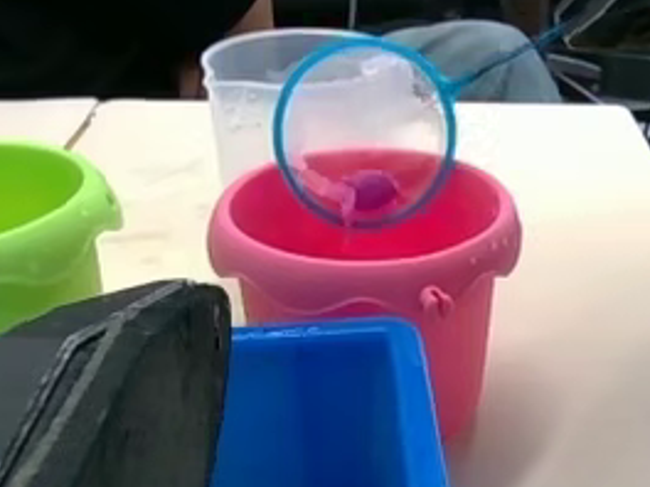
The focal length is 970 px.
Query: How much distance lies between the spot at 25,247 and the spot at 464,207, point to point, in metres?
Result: around 0.152m
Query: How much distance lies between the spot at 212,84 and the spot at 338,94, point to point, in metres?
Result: around 0.067m
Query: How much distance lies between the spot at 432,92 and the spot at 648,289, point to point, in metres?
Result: around 0.149m
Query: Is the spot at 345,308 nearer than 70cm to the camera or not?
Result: yep
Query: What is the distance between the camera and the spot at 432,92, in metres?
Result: around 0.366m
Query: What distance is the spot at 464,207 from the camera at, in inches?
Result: around 14.3in
